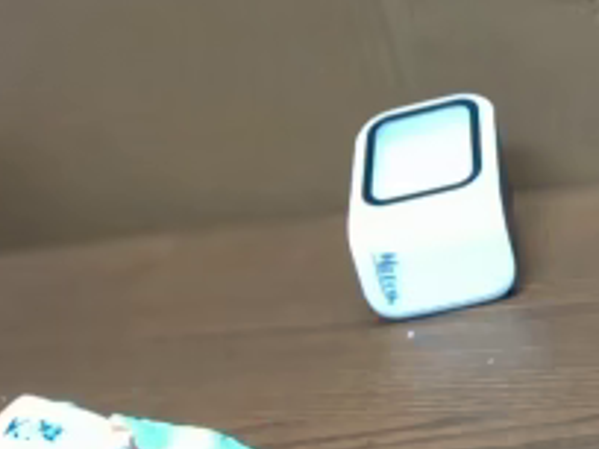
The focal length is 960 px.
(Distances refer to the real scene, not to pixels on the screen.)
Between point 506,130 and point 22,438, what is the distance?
0.453 meters

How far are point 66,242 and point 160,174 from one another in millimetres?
145

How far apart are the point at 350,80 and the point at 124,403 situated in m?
0.276

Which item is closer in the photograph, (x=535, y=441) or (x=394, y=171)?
(x=535, y=441)

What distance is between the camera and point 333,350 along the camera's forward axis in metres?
0.550

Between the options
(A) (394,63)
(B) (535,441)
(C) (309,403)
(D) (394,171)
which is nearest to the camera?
(B) (535,441)

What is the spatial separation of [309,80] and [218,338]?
21.0cm

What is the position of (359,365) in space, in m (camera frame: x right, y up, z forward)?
(0.035, -0.077, 0.525)

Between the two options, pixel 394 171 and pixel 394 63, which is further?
pixel 394 63

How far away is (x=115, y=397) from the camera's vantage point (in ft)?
1.945

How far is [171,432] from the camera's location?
30.2 centimetres

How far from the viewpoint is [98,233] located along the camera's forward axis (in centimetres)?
90.1

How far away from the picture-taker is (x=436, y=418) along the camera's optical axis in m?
0.452

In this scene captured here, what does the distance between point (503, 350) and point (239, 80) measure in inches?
13.74

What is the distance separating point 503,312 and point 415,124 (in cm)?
13.8

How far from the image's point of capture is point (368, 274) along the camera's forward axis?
1.792 feet

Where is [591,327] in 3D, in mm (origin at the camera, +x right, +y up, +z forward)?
(151, -53, 474)

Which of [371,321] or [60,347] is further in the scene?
[60,347]

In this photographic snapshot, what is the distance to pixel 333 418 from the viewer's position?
1.591ft

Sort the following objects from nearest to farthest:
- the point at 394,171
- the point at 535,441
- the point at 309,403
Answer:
the point at 535,441 → the point at 309,403 → the point at 394,171

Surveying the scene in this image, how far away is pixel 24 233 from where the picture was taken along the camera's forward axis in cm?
94.5

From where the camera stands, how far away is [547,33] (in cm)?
60.9

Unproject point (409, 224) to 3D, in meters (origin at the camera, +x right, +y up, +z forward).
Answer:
(0.063, 0.000, 0.531)
